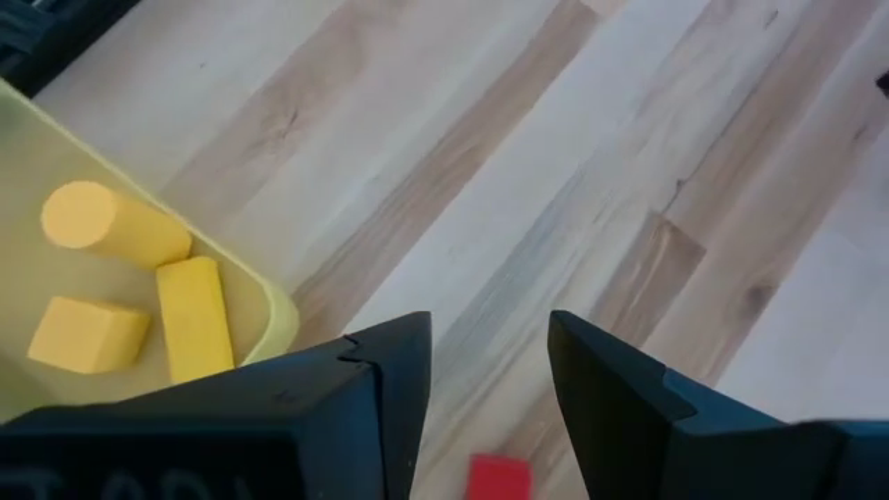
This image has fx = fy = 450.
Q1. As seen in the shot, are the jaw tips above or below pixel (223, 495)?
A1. In the shot, the jaw tips are above pixel (223, 495).

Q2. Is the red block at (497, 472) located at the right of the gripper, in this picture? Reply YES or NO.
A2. YES

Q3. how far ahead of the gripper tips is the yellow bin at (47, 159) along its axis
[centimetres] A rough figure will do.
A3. Approx. 16 centimetres.

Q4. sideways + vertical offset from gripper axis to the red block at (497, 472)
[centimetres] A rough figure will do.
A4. It's 1 centimetre right and 13 centimetres down.

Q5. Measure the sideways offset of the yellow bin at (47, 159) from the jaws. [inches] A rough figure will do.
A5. 9 inches left, more or less.

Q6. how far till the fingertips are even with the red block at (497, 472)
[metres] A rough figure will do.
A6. 0.08 metres forward.

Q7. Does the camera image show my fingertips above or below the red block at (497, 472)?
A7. The fingertips appear above the red block at (497, 472) in the camera image.

